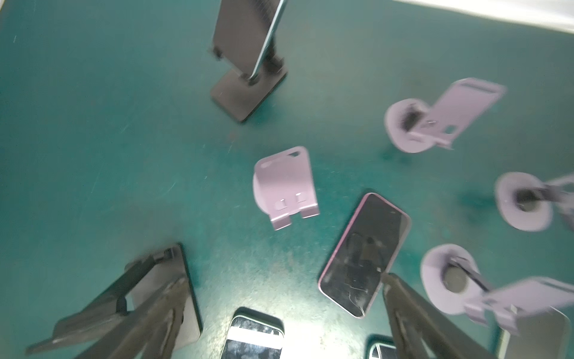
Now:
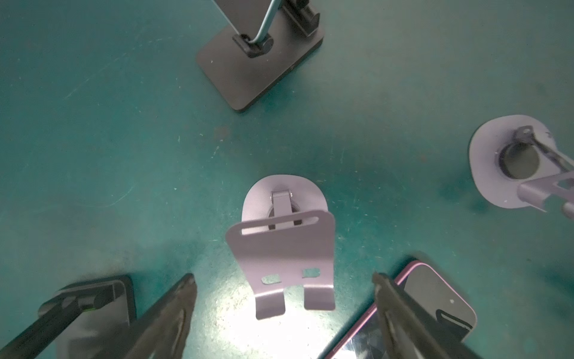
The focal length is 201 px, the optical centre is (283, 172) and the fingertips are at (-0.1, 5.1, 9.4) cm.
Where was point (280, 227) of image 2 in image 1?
[282, 160]
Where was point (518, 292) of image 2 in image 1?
[432, 201]
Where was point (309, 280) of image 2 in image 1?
[302, 203]
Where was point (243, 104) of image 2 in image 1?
[243, 116]
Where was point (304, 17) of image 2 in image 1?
[273, 62]
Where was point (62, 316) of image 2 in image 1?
[142, 267]
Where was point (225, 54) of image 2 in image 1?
[229, 88]
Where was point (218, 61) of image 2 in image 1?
[225, 92]
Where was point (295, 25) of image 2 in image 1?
[269, 67]
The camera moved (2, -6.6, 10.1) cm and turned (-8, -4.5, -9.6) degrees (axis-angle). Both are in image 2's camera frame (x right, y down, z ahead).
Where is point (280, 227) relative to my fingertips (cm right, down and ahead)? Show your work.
Match in image 1: (282, 160)
Lens distortion: small
Corrected for the turn = (282, 160) rotated by (8, 4.5, 9.6) degrees = (302, 133)
Disparity in y = 133 - 227 = -94 px
Pixels from centre = 133 - 172 = -39 px
Depth = (focal length * move down - pixels from centre * move ahead) / disparity = (201 * (-6.6) - (-39) * 10.1) / (-94) = (-1326.6 - (-393.9)) / (-94) = -932.7 / (-94) = 9.9 cm
Right of the camera: about -0.1 cm
Down from the camera: about 2.5 cm
From the fingertips = (right, down, depth) - fingertips = (-0.1, 2.5, 9.9) - (-0.1, 5.1, 9.4) = (0.0, -2.6, 0.5) cm
Between the fingers? no
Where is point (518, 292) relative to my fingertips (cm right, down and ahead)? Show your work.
Match in image 1: (432, 201)
Lens distortion: small
Corrected for the turn = (432, 201) rotated by (8, 4.5, 9.6) degrees = (450, 201)
Disparity in y = 201 - 292 = -91 px
Pixels from centre = 201 - 172 = 29 px
Depth = (focal length * move down - pixels from centre * move ahead) / disparity = (201 * (-6.6) - 29 * 10.1) / (-91) = (-1326.6 - 292.9) / (-91) = -1619.5 / (-91) = 17.8 cm
Right of the camera: about 20.9 cm
Down from the camera: about 9.9 cm
From the fingertips = (right, down, depth) - fingertips = (20.9, 9.9, 17.8) - (-0.1, 5.1, 9.4) = (21.0, 4.8, 8.4) cm
Between the fingers? no
